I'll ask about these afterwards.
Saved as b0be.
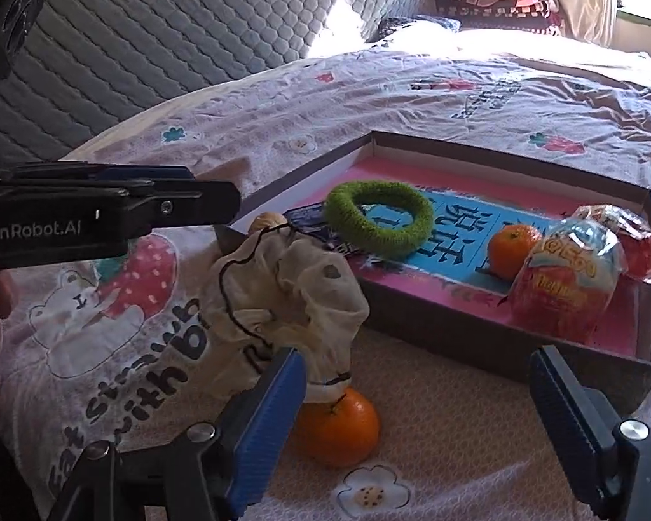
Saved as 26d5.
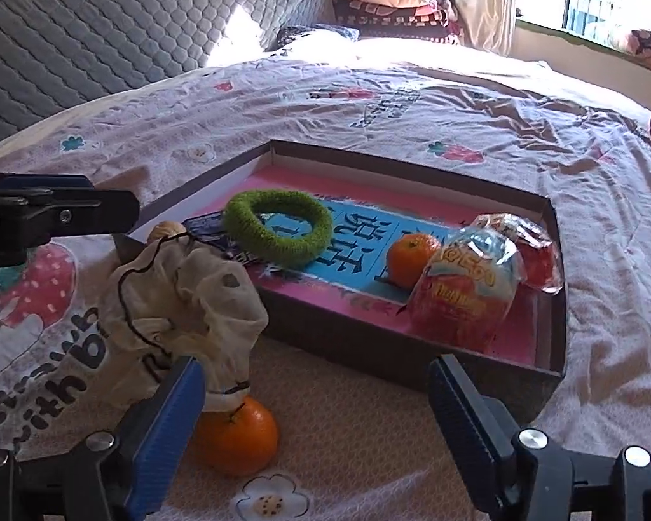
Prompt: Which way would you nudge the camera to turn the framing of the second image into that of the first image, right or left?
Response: left

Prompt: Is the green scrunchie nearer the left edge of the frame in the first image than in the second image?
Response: no

